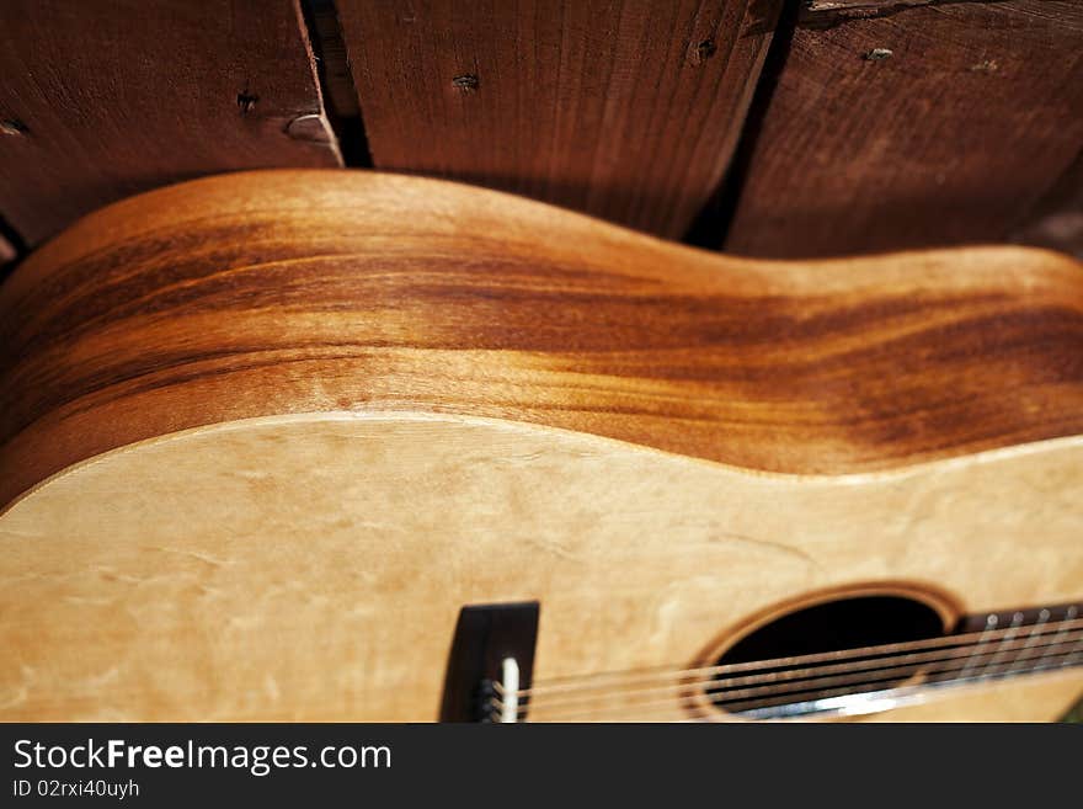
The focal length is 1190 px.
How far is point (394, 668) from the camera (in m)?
0.46
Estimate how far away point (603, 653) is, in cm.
47.0
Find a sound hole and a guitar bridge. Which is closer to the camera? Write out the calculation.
Sound hole: at (817, 640), depth ~ 52.2 cm
Guitar bridge: at (491, 663), depth ~ 45.1 cm
Compare the depths: 45.1 < 52.2
Closer: guitar bridge
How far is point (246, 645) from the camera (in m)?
0.43
